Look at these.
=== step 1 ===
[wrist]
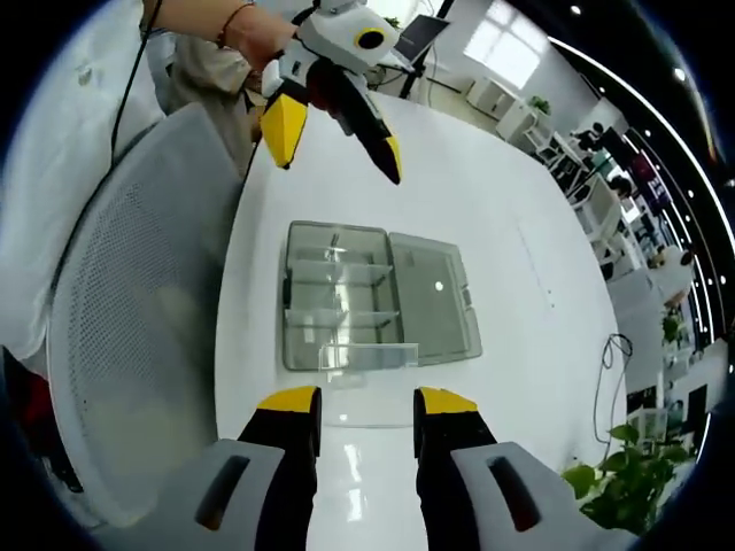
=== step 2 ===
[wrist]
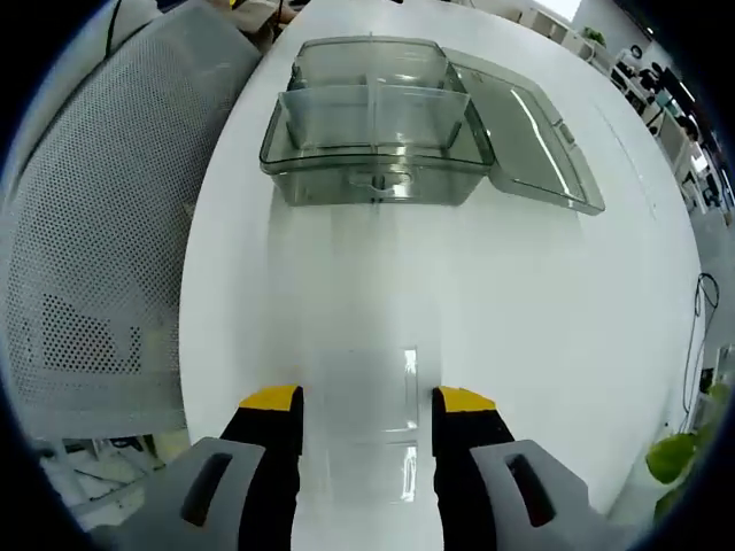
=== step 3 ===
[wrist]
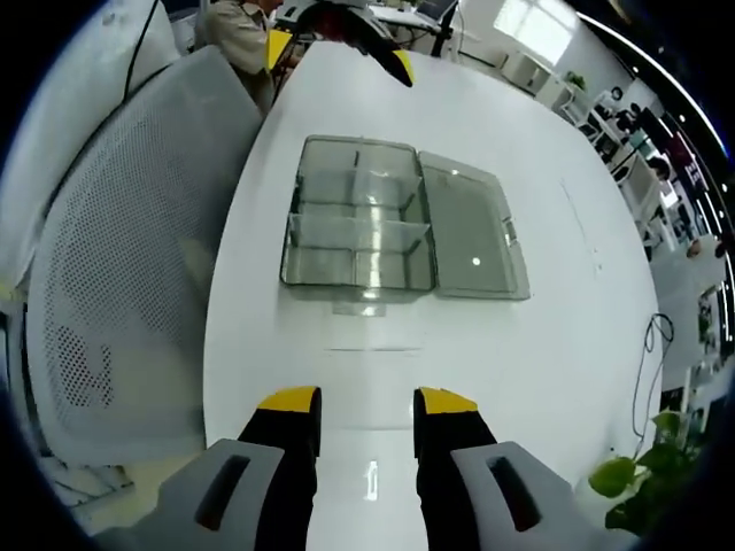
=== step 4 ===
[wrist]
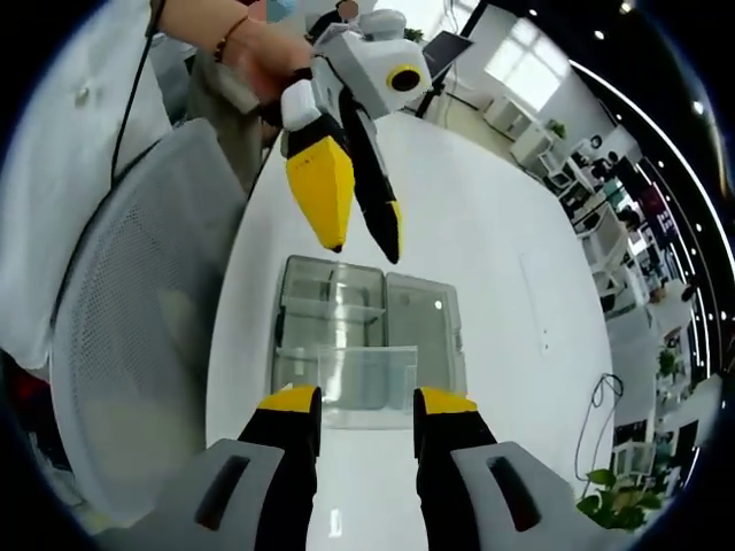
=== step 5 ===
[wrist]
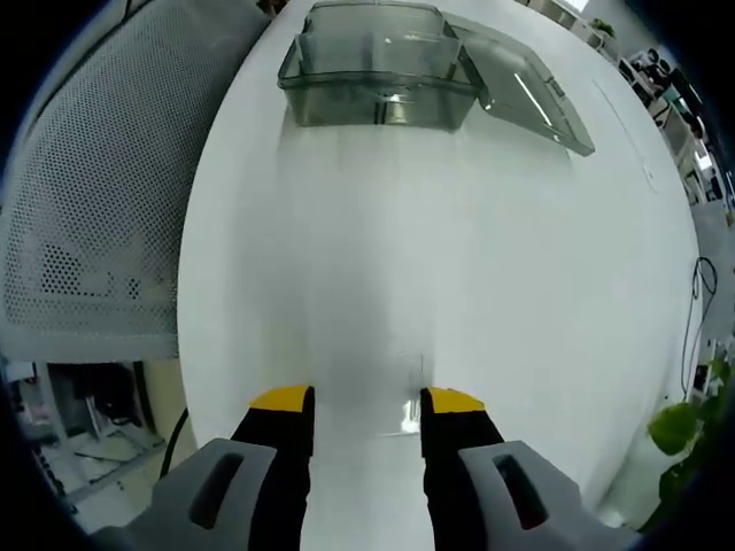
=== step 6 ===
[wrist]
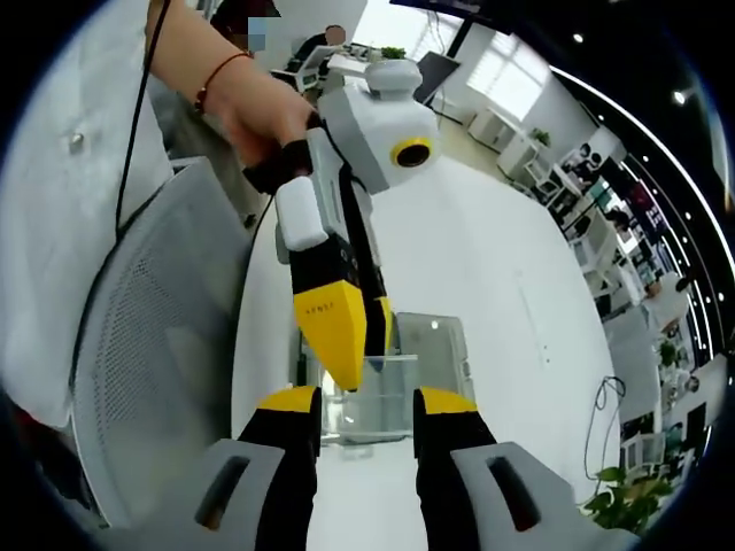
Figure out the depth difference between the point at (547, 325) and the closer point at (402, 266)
6.4 centimetres.
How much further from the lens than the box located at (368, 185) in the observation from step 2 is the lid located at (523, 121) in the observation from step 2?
2.0 centimetres.
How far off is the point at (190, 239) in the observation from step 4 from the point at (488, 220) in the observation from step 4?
58.3 centimetres.
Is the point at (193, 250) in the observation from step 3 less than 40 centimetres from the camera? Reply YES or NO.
YES.
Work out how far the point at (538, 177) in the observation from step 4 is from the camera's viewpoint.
289.9 centimetres.
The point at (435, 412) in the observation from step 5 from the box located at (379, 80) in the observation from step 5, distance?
15.7 centimetres.
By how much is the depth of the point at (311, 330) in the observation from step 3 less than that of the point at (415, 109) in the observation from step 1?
42.6 centimetres.
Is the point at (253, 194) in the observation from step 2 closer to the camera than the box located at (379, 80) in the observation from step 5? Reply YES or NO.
NO.
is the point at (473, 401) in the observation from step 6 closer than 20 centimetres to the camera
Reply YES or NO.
NO.
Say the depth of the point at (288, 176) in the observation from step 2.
10.6 centimetres.
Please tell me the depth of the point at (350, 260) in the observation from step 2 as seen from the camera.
13.6 centimetres.
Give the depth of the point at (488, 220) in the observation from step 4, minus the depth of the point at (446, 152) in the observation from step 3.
20.7 centimetres.
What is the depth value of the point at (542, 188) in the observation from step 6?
261.4 centimetres.
